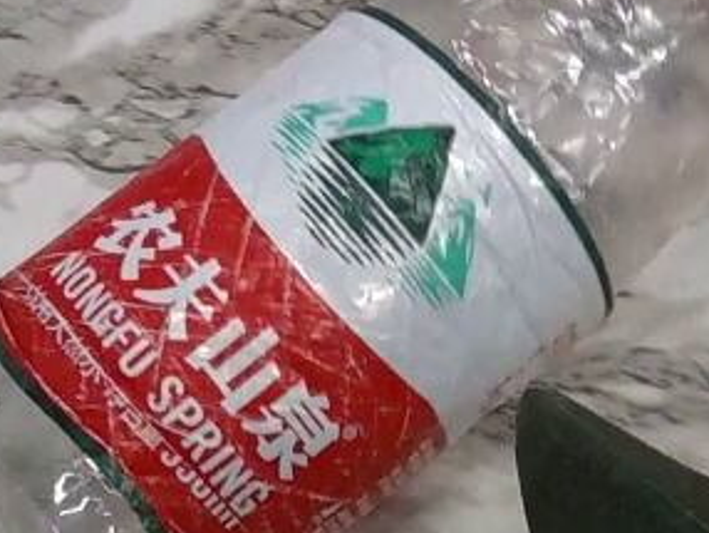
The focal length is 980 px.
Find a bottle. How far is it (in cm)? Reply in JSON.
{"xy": [214, 375], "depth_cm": 14.0}
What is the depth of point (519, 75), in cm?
15.4
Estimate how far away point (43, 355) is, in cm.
14.3
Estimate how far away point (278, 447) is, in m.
0.139
